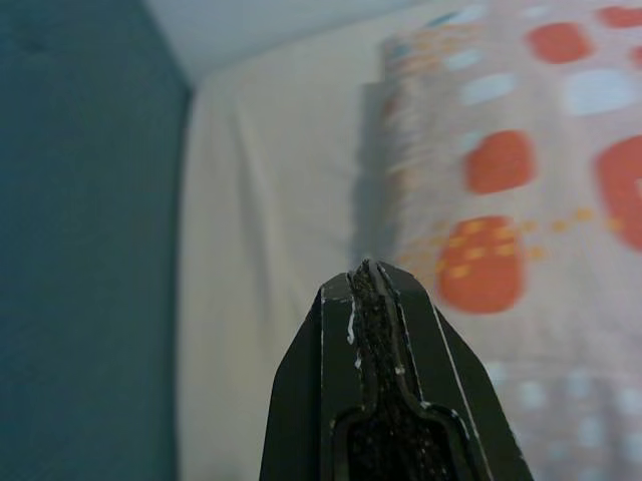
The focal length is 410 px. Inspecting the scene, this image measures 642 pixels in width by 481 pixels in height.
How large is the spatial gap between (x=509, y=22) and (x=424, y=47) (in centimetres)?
8.6

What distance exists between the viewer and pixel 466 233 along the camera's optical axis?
0.919 ft

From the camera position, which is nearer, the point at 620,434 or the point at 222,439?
the point at 620,434

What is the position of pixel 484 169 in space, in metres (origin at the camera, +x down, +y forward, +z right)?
(-0.051, 0.303, 0.118)

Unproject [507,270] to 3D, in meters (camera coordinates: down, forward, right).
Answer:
(0.019, 0.254, 0.113)

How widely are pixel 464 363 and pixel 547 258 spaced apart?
21.3 cm

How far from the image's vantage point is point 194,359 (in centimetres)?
45.7

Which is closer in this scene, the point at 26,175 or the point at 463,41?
the point at 26,175

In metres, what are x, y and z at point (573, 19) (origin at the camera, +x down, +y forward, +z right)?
(-0.201, 0.376, 0.228)

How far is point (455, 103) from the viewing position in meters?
0.36

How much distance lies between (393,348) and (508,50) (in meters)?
0.40

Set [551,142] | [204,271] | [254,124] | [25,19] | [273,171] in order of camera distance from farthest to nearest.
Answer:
[254,124], [273,171], [204,271], [25,19], [551,142]

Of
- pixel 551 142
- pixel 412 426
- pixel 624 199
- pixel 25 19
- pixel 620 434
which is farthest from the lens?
pixel 25 19

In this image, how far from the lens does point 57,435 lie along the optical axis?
28.9cm

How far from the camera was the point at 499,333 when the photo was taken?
9.44 inches

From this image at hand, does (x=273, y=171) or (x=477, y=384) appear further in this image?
(x=273, y=171)

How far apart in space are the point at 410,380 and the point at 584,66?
0.36 meters

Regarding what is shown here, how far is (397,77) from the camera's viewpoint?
0.46m

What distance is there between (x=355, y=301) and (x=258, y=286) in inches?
16.71

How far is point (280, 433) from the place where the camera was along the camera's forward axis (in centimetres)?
6.1

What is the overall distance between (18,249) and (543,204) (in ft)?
1.21

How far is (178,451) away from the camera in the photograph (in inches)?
15.99

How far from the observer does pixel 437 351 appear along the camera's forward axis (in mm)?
69
